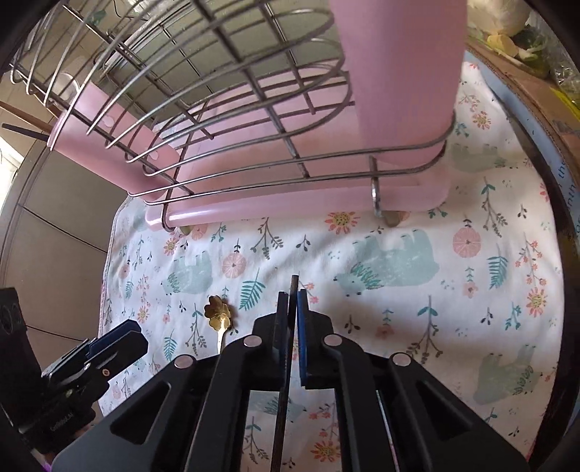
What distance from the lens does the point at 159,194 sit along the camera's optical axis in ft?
0.57

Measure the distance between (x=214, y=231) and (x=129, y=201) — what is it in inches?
7.64

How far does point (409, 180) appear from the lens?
0.11 m

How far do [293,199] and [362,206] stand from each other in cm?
4.2

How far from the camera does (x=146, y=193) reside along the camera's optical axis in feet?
0.51

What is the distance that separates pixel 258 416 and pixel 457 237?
0.598ft

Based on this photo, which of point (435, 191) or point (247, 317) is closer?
point (435, 191)

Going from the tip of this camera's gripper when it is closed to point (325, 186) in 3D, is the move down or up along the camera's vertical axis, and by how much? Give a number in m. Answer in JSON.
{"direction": "up", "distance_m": 0.067}

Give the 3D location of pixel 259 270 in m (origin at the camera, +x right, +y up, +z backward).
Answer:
(-0.024, -0.022, -0.159)

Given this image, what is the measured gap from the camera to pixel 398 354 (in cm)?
6.8

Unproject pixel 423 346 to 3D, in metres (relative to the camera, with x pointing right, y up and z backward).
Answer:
(0.078, -0.064, -0.105)

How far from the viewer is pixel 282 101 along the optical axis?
73 millimetres

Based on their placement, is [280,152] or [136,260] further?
[136,260]

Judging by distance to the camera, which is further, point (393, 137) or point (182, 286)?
point (182, 286)

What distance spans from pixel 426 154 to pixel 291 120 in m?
0.10

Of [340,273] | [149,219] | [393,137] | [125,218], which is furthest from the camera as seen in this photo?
[125,218]

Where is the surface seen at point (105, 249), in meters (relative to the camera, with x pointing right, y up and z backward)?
(-0.725, -0.039, -0.642)

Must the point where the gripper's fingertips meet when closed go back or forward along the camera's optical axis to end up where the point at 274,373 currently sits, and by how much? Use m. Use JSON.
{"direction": "back", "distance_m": 0.061}

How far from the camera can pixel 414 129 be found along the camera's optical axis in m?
0.08

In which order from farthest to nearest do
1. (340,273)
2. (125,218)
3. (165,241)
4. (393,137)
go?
1. (125,218)
2. (165,241)
3. (340,273)
4. (393,137)

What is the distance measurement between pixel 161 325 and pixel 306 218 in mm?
169

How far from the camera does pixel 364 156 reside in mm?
117

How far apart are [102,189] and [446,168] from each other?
101.4cm

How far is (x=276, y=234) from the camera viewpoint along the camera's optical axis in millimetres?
164

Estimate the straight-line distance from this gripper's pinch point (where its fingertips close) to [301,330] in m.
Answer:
0.04

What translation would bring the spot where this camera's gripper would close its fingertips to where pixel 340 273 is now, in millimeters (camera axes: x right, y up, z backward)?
(30, 15, -9)

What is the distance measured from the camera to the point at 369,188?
0.376ft
